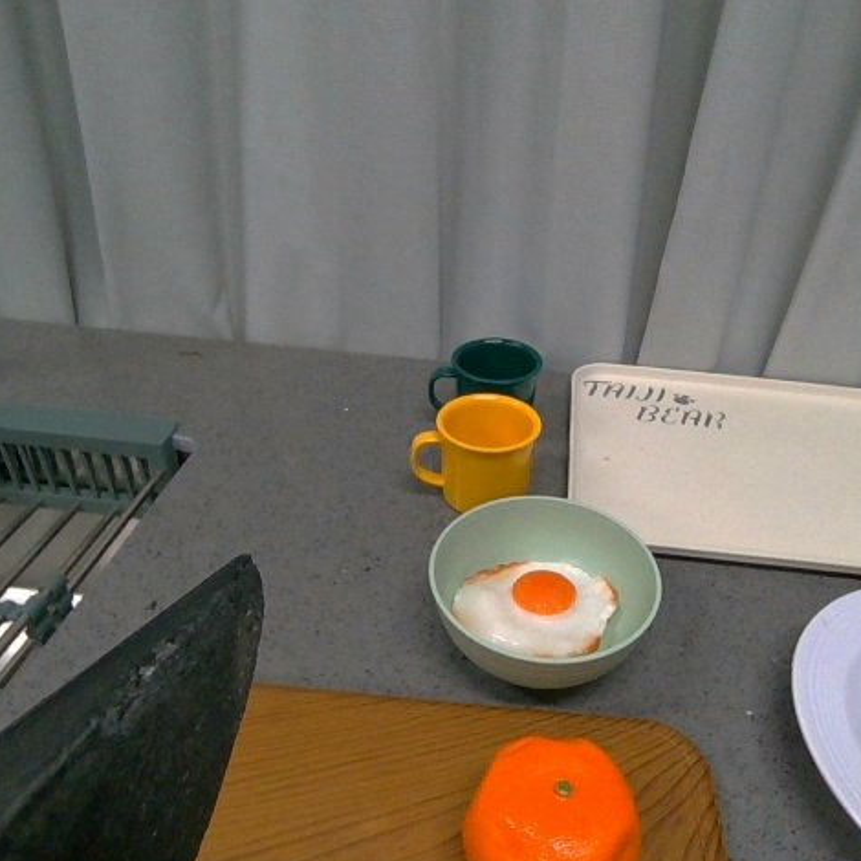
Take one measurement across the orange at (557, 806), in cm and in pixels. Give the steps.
True size ~ 6.9 cm
Endpoints: (469, 806), (636, 806)
Size in pixels = 636 - 469 = 167 px
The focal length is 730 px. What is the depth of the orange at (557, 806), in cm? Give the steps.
Depth = focal length * true size / size in pixels = 730 * 6.9 / 167 = 30.2 cm
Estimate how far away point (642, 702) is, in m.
0.42
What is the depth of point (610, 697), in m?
0.42
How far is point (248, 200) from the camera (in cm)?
69.5
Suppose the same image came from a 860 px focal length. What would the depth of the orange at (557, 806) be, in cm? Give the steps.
Depth = focal length * true size / size in pixels = 860 * 6.9 / 167 = 35.5 cm
